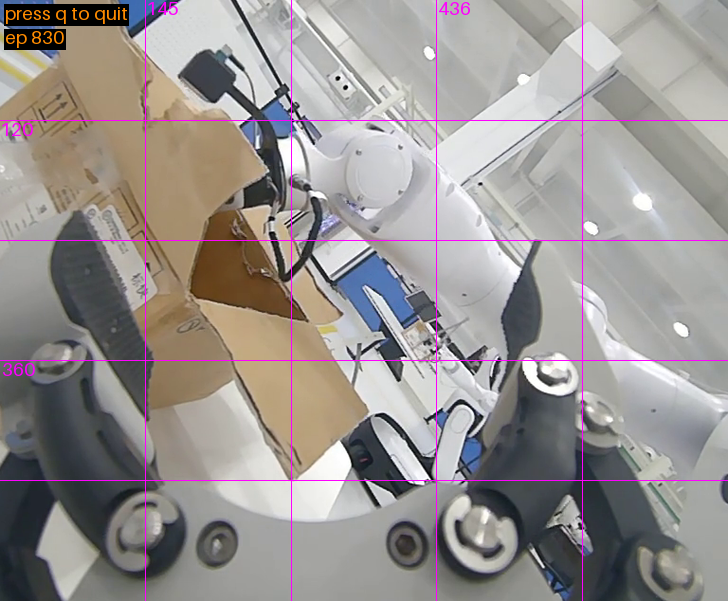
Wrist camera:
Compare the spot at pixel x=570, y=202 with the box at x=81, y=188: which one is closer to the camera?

The box at x=81, y=188.

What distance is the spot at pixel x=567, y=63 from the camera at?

4.58 m.

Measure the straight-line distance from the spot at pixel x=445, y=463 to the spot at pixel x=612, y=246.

4.75 m.

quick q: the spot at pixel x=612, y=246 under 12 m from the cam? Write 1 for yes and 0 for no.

1

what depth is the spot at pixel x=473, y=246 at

0.51 m.

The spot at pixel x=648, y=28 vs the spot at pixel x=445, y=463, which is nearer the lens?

The spot at pixel x=445, y=463.

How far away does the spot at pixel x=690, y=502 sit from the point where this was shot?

0.46 m.

